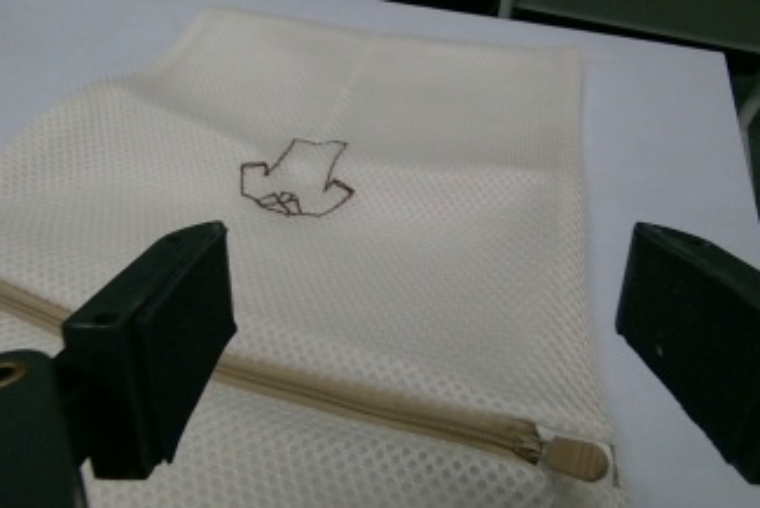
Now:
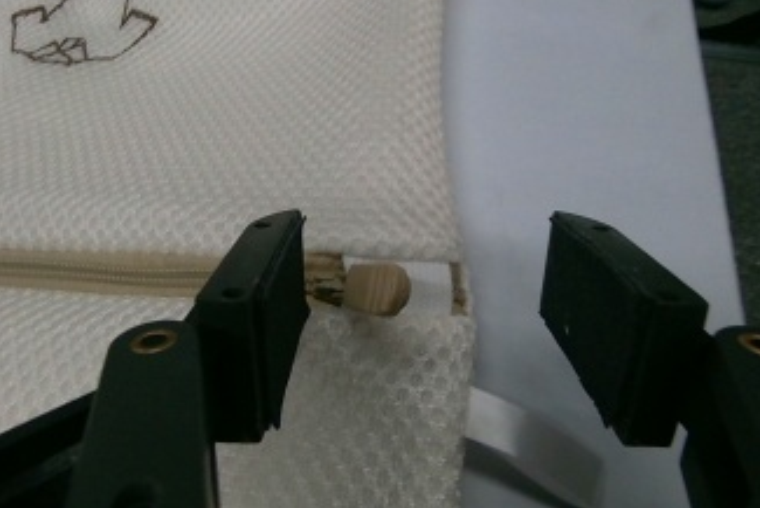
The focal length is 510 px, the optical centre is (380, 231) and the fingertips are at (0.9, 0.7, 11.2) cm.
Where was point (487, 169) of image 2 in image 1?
[623, 370]
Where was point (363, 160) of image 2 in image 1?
[544, 350]
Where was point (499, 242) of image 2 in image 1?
[635, 433]
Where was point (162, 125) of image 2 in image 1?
[372, 284]
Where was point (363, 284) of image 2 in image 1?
[569, 453]
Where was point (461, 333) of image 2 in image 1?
[623, 503]
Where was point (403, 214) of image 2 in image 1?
[576, 399]
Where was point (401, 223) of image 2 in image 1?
[576, 406]
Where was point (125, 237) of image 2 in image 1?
[364, 375]
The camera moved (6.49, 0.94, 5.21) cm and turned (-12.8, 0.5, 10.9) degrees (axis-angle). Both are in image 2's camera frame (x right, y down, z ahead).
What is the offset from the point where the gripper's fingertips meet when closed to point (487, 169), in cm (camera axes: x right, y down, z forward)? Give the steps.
In image 1: (623, 370)
Lens distortion: small
With the camera's turn undone = (623, 370) rotated by (12.8, -0.5, -10.9) degrees = (622, 207)
Shift in x = 622 − 487 = 135 px
Pixels from centre = 622 − 380 = 242 px
Depth = (focal length × move right − pixels from centre × move ahead) ÷ shift = (510 × 6.49 − 242 × 5.21) ÷ 135 = (3309.9 − 1260.82) ÷ 135 = 2049.08 ÷ 135 = 15.2 cm
Right of the camera = (x − centre x) × depth ÷ focal length = (487 − 380) × 15.2 ÷ 510 = 3.2 cm
Down from the camera = (y − centre y) × depth ÷ focal length = (169 − 231) × 15.2 ÷ 510 = -1.8 cm
Offset = (right, down, depth) − fingertips = (3.2, -1.8, 15.2) − (0.9, 0.7, 11.2) = (2.3, -2.5, 4.0) cm
Between the fingers? no
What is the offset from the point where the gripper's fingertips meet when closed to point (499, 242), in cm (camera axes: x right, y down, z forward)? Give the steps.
In image 1: (635, 433)
Lens distortion: small
With the camera's turn undone = (635, 433) rotated by (12.8, -0.5, -10.9) degrees = (638, 263)
Shift in x = 638 − 499 = 139 px
Pixels from centre = 638 − 380 = 258 px
Depth = (focal length × move right − pixels from centre × move ahead) ÷ shift = (510 × 6.49 − 258 × 5.21) ÷ 139 = (3309.9 − 1344.18) ÷ 139 = 1965.72 ÷ 139 = 14.1 cm
Right of the camera = (x − centre x) × depth ÷ focal length = (499 − 380) × 14.1 ÷ 510 = 3.3 cm
Down from the camera = (y − centre y) × depth ÷ focal length = (242 − 231) × 14.1 ÷ 510 = 0.3 cm
Offset = (right, down, depth) − fingertips = (3.3, 0.3, 14.1) − (0.9, 0.7, 11.2) = (2.4, -0.4, 2.9) cm
Between the fingers? no
